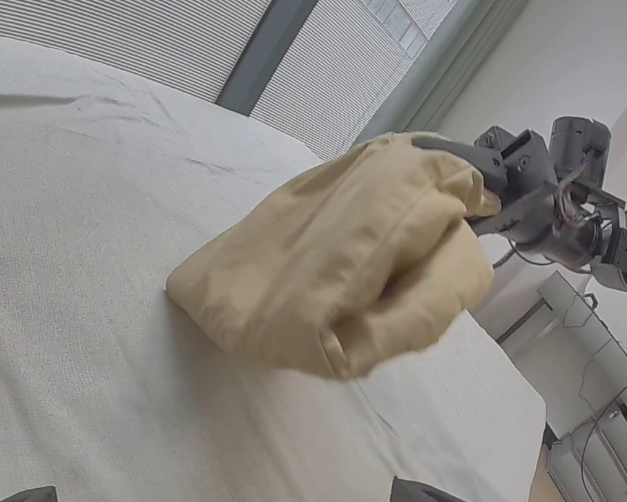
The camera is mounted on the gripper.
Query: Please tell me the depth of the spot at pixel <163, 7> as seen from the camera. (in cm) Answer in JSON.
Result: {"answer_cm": 106.6}
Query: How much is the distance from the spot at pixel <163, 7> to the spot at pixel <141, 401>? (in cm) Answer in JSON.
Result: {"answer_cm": 133.9}
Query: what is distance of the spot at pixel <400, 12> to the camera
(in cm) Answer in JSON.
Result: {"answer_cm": 157.7}
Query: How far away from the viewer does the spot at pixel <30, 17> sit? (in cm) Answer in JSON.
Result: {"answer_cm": 78.1}
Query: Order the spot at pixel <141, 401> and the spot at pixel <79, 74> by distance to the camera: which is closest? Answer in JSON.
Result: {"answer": "spot at pixel <141, 401>"}
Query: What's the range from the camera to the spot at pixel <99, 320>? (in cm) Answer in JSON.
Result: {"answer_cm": 24.0}
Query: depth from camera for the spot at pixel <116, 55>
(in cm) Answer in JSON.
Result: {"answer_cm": 104.8}
